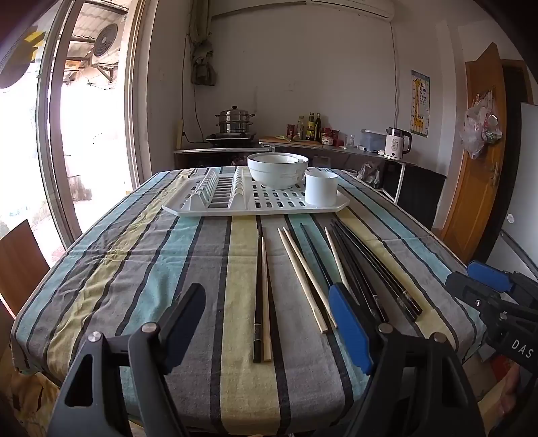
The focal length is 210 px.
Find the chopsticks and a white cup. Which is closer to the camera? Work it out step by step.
Chopsticks: at (307, 267), depth: about 25.3 cm
White cup: at (321, 189), depth: about 38.9 cm
Comparison: 25.3 < 38.9
Answer: chopsticks
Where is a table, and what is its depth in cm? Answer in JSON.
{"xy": [135, 255], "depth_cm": 26.2}
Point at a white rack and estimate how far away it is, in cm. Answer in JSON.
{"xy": [256, 201], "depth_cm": 43.3}
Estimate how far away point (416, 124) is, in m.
1.415
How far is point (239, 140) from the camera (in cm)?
133.1
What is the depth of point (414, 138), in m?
1.501
